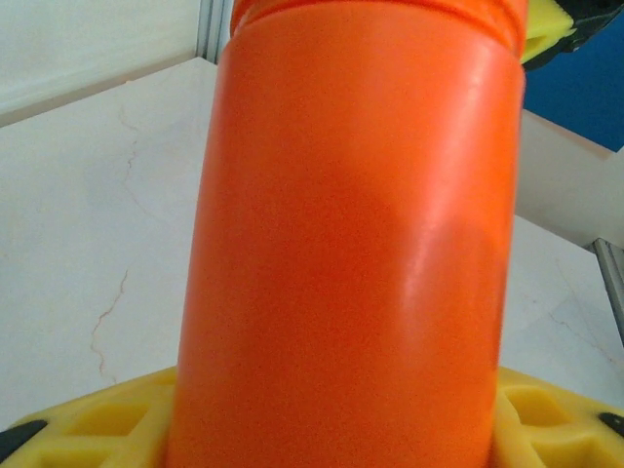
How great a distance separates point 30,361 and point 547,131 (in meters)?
0.651

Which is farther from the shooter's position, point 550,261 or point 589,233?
point 589,233

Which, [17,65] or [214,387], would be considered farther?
[17,65]

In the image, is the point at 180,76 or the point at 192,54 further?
the point at 192,54

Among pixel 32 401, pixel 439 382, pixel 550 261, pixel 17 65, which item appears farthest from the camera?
pixel 550 261

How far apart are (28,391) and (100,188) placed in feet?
0.639

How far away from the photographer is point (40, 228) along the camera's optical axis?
31.6 cm

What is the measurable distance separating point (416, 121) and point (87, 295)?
0.306 m

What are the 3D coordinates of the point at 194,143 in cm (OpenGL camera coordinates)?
(-14.2, 10.8, -46.1)

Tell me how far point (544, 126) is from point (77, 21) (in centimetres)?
61.9

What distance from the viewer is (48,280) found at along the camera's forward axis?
0.942ft

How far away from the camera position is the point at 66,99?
45.5 cm

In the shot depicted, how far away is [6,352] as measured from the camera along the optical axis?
0.806 feet

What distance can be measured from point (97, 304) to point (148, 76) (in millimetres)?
379

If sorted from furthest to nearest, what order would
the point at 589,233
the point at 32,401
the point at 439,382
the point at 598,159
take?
the point at 589,233, the point at 598,159, the point at 32,401, the point at 439,382

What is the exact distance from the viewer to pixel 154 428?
0.061m

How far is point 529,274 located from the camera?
0.481 meters

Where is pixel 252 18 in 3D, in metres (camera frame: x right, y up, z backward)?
(-0.010, 0.035, -0.062)

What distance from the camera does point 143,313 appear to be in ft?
0.959

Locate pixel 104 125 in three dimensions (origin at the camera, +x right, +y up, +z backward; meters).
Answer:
(-0.237, 0.123, -0.434)

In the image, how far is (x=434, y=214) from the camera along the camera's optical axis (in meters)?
0.053

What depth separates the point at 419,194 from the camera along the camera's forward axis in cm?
5.3

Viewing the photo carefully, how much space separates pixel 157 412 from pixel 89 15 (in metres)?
0.516
